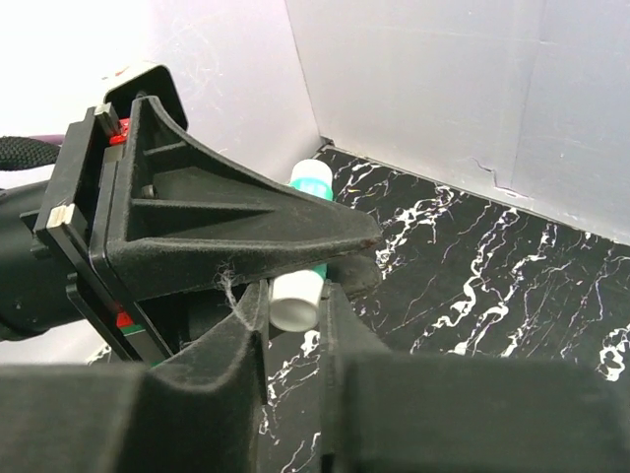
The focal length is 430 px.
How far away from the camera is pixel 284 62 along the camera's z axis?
76.4 centimetres

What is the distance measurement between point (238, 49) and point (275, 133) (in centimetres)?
16.8

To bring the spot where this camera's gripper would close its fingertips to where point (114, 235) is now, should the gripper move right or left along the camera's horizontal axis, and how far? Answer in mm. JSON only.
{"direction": "left", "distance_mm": 51}

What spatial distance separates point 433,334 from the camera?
0.532 m

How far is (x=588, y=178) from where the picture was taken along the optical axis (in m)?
0.565

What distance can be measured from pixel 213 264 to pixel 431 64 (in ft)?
1.945

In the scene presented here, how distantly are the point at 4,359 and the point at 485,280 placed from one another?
667 millimetres

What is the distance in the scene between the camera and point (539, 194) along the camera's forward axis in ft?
2.066

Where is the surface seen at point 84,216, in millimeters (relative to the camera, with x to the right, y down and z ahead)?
(-72, -6, 134)

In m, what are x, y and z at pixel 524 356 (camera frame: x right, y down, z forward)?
(0.243, 0.139, 0.488)

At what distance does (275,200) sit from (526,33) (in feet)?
1.662

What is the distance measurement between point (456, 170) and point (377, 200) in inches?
5.45

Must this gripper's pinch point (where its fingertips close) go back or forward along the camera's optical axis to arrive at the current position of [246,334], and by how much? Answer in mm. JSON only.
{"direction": "back", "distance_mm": 55}

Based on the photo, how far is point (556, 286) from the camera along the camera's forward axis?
540mm

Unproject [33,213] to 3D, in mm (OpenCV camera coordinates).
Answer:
(-97, -8, 147)

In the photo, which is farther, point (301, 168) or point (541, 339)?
point (541, 339)

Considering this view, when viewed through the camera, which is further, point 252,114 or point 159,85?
point 252,114

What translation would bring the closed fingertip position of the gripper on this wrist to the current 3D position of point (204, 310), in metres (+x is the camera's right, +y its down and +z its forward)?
(-0.035, 0.008, 0.009)

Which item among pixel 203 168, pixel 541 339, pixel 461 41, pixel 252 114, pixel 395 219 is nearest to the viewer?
pixel 203 168

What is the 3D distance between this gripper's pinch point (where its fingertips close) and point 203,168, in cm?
6.1

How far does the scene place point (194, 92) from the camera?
2.130 ft

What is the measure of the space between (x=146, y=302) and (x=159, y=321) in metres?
0.012

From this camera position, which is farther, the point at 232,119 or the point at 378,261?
the point at 232,119

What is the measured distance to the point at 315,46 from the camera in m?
0.742

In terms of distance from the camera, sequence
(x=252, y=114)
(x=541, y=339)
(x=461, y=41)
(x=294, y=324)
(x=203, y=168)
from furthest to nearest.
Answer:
(x=252, y=114)
(x=461, y=41)
(x=541, y=339)
(x=203, y=168)
(x=294, y=324)

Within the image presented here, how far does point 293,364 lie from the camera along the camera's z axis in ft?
1.795

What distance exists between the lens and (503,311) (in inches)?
20.94
